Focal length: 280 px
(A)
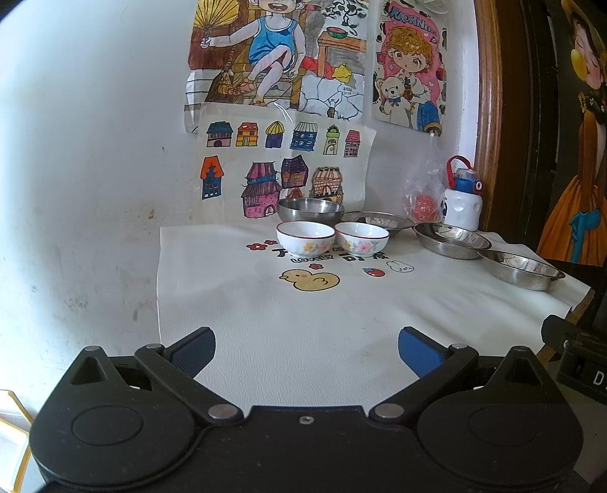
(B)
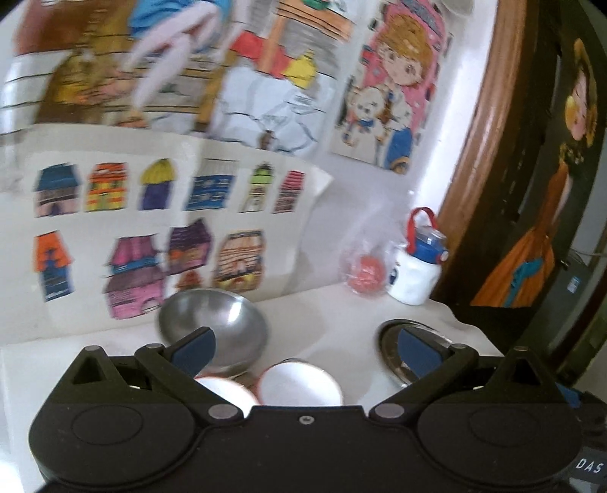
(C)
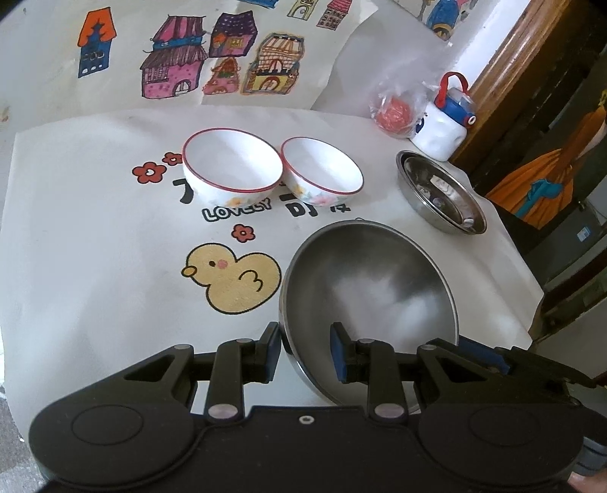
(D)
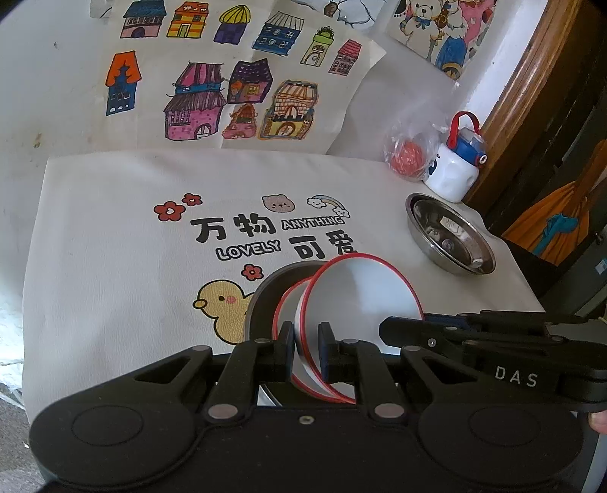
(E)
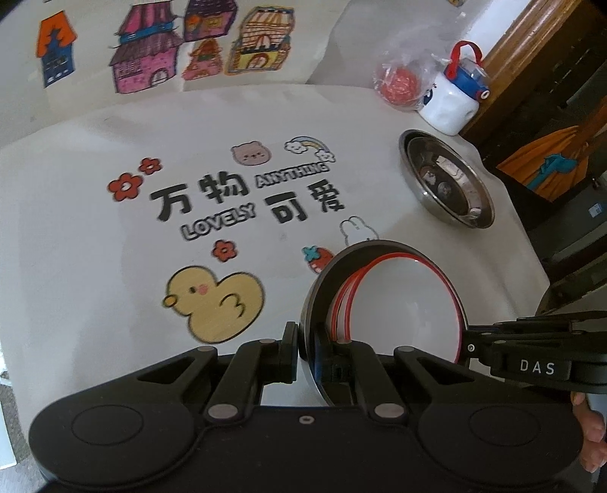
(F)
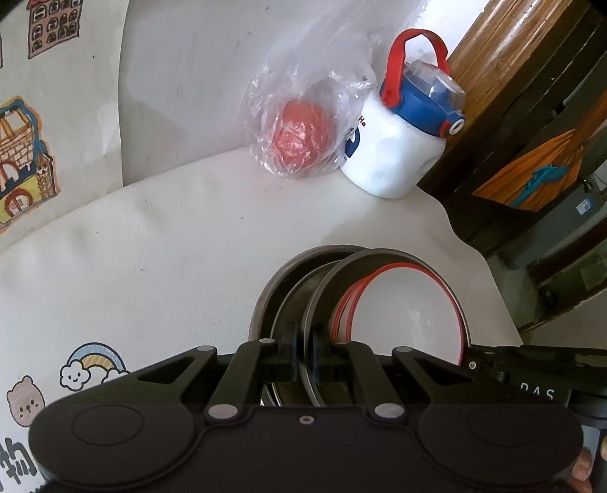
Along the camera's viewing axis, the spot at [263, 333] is 16.8 centimetres out.
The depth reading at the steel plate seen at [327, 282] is 15.3 centimetres.
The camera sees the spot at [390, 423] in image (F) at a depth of 5.4 centimetres.
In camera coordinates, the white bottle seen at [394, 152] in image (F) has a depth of 26.0 centimetres.
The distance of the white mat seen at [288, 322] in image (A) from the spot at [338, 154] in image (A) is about 43.5 centimetres.
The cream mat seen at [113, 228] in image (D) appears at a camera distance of 21.6 centimetres.
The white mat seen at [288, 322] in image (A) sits 26.0 centimetres from the camera.
